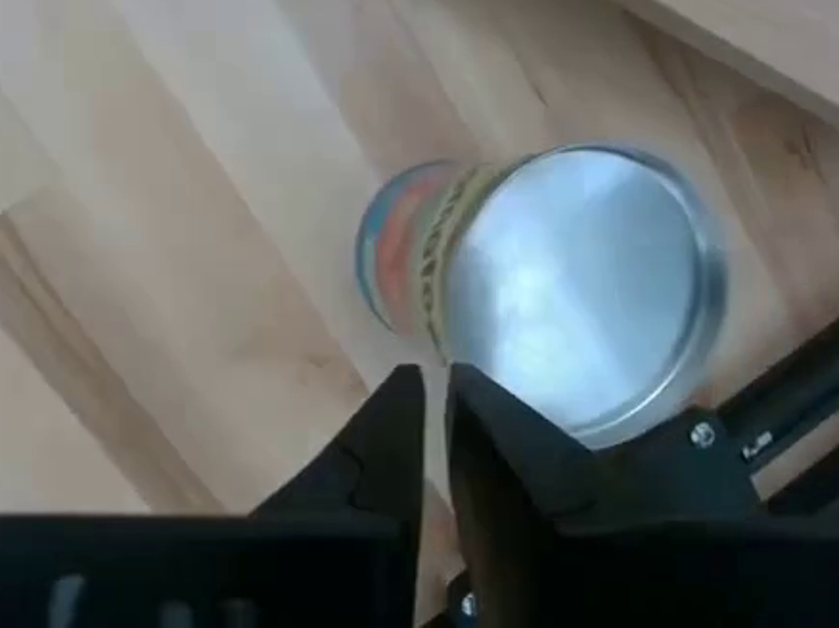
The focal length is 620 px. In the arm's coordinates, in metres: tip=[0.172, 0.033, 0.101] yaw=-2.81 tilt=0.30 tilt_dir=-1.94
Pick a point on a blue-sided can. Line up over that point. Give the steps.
Blue-sided can: pixel (550, 290)
Where the gripper would land: (349, 304)
Gap right in the picture ≈ 0.023 m
Gap up in the picture ≈ 0.017 m
Picture right, in the arm's axes = (cos(yaw), sin(yaw)) = (cos(-2.81), sin(-2.81)) = (-0.946, -0.326)
Picture up, in the arm's axes = (-sin(yaw), cos(yaw)) = (0.326, -0.946)
Move = gap right × picture right + gap up × picture up = 0.023 × (-0.946, -0.326) + 0.017 × (0.326, -0.946) = (-0.016, -0.024) m
Target = tip + move = (0.172, 0.033) + (-0.016, -0.024) = (0.156, 0.009) m
Length of the move = √((-0.016)² + (-0.024)²) = 0.029 m
Already lined up (within 0.02 m)? 0.029 ≥ 0.02, so no
